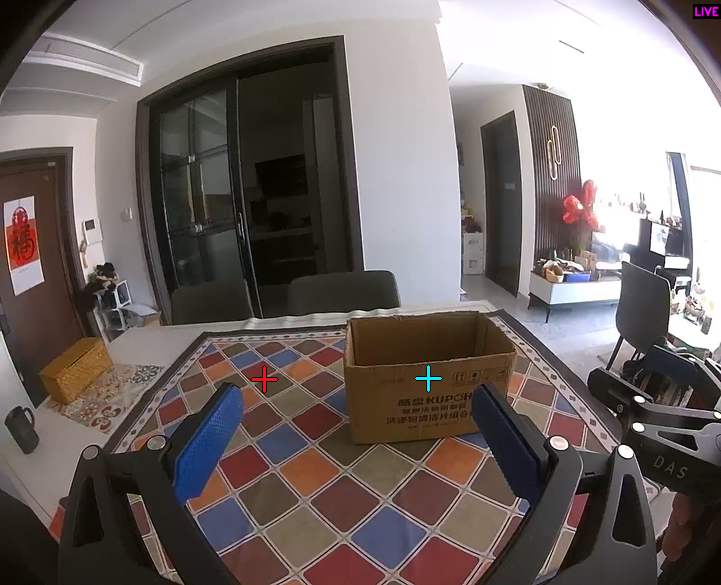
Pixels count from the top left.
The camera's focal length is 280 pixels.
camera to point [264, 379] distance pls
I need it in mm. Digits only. 567
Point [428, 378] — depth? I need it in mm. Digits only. 328
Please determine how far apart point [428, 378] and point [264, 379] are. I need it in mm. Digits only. 384
